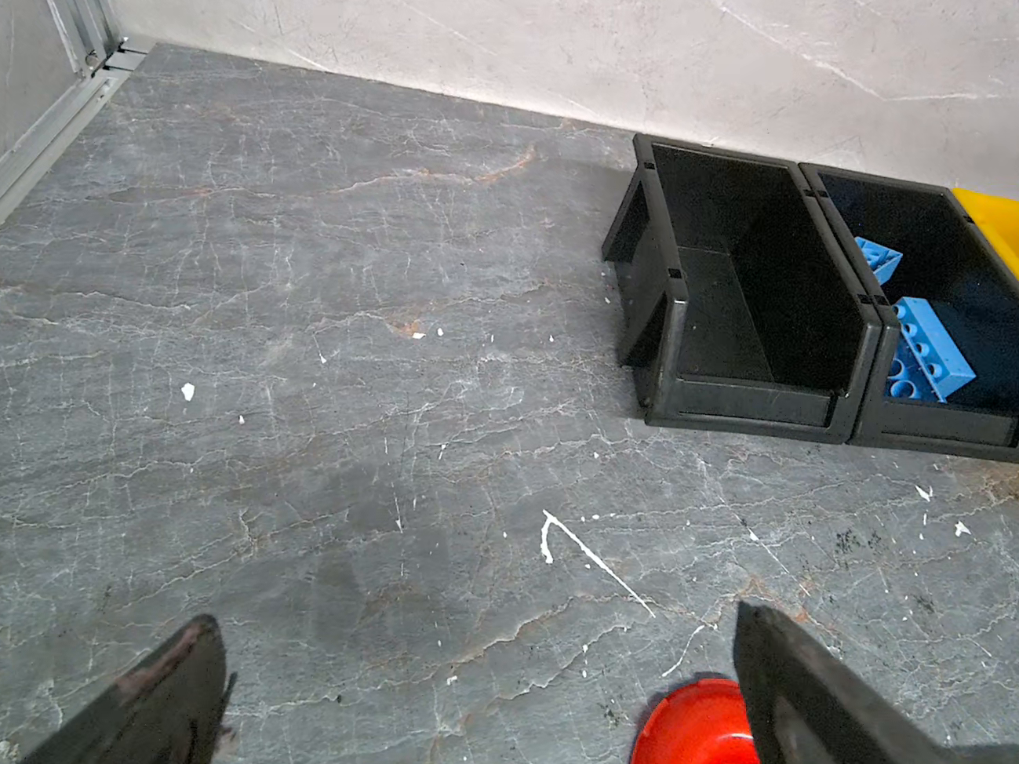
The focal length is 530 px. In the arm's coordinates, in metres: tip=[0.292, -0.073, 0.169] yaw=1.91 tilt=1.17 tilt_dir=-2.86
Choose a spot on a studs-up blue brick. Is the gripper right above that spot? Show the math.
Studs-up blue brick: pixel (946, 368)
Spot straight below the gripper: (425, 751)
Gap right in the image ≈ 0.322 m
Gap up in the image ≈ 0.188 m
Image right, in the arm's axes = (cos(yaw), sin(yaw)) = (cos(1.91), sin(1.91)) = (-0.333, 0.943)
Image up, in the arm's axes = (-sin(yaw), cos(yaw)) = (-0.943, -0.333)
Move = gap right · image right + gap up · image up = 0.322 · (-0.333, 0.943) + 0.188 · (-0.943, -0.333) = (-0.285, 0.241) m
Target = tip + move = (0.292, -0.073) + (-0.285, 0.241) = (0.007, 0.168) m
Distance to move = √((-0.285)² + 0.241²) = 0.373 m
Lined up (within 0.02 m)? 0.373 ≥ 0.02, so no
